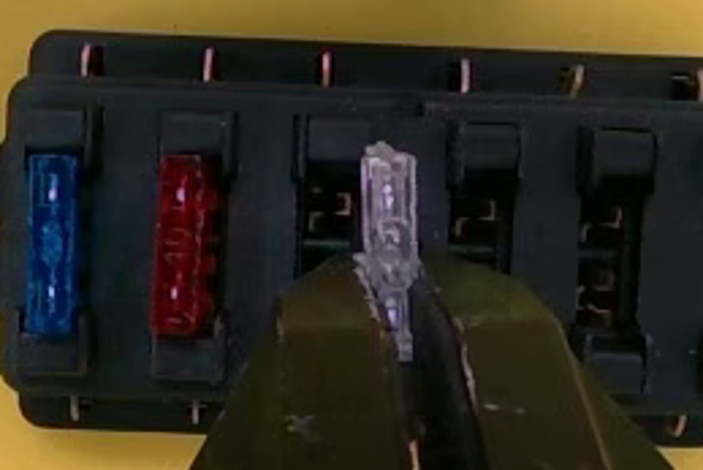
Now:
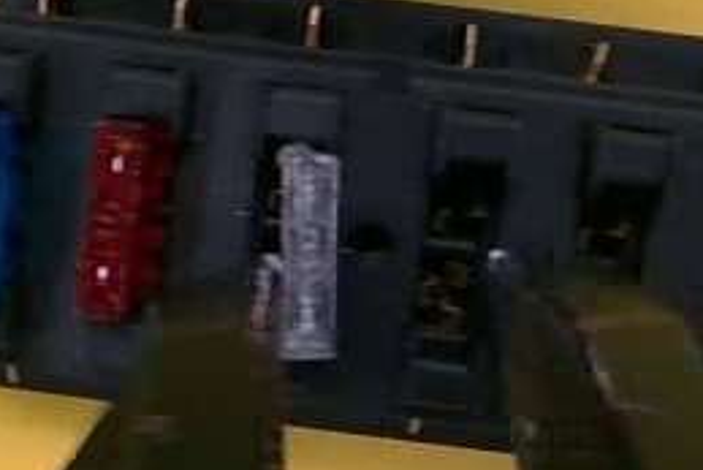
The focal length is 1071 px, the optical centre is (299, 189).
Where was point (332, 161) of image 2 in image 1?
moved
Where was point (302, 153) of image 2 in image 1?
moved
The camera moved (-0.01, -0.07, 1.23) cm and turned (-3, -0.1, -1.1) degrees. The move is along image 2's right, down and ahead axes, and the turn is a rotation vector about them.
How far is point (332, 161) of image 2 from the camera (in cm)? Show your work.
Match in image 1: it moved, so can't triangulate
Estimated depth ~ 10.5 cm
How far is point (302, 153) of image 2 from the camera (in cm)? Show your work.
Match in image 1: it moved, so can't triangulate
Estimated depth ~ 10.5 cm
